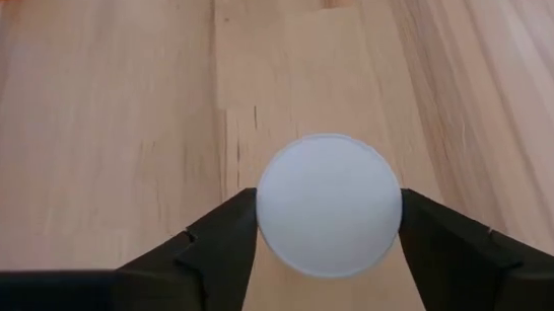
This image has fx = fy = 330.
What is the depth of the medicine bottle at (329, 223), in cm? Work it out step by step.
Real size: about 4.4 cm
Endpoints: (329, 134), (329, 278)
Size in the image = 278 - 134 = 144 px
Depth = focal length * real size / size in the image = 330 * 4.4 / 144 = 10.1 cm
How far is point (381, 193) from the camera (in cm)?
10.2
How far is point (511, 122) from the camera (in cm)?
18.1
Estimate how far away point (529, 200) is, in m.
0.17
